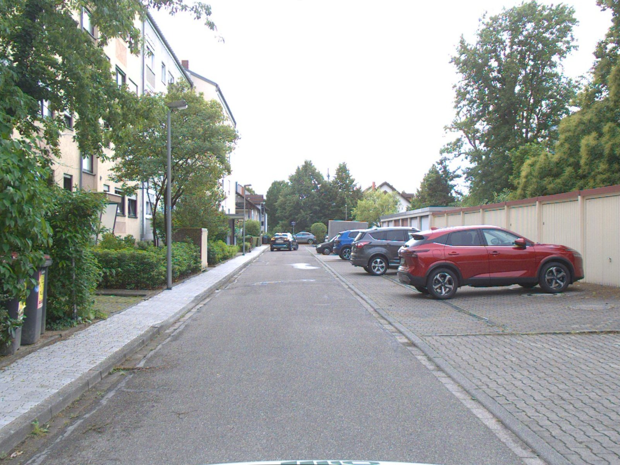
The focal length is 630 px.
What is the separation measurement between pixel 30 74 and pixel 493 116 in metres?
49.0

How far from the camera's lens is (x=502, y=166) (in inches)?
1990

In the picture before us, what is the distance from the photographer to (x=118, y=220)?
29.3 meters

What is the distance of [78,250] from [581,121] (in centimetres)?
2102

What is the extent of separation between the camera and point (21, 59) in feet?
30.7

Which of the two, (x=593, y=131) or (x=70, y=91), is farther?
(x=593, y=131)

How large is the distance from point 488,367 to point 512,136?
1781 inches

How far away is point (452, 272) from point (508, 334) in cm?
534

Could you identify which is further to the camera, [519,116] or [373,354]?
[519,116]

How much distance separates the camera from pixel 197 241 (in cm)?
2253

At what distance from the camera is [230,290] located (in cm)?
1695

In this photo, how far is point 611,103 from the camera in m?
23.6

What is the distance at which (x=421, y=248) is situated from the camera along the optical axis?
14.9 m

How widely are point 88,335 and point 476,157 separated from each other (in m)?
48.5

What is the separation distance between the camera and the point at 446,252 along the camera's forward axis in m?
14.7

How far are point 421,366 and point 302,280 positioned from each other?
41.0 ft

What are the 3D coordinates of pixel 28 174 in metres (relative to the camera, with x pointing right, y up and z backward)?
(-2.80, 0.55, -6.16)

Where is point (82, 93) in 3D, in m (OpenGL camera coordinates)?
(-3.72, 2.17, -10.15)

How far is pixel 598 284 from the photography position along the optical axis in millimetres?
15984

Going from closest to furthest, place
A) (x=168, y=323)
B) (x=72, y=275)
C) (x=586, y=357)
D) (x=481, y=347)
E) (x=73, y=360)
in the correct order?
(x=73, y=360) < (x=586, y=357) < (x=481, y=347) < (x=72, y=275) < (x=168, y=323)

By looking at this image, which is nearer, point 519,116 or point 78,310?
point 78,310

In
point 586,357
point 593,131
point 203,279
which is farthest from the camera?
point 593,131

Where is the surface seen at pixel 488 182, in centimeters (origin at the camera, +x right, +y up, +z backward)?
(1465, 393, -5162)
